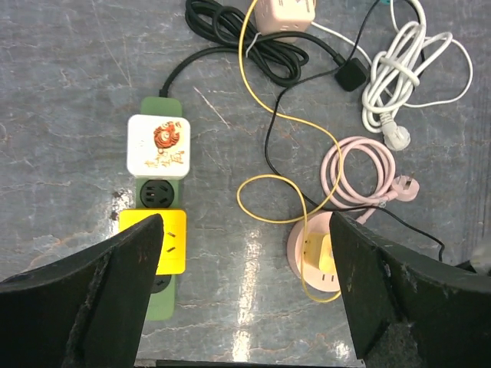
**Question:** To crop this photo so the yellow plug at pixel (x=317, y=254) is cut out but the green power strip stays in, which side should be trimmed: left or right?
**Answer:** Right.

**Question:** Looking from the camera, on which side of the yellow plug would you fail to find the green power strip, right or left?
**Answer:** Right.

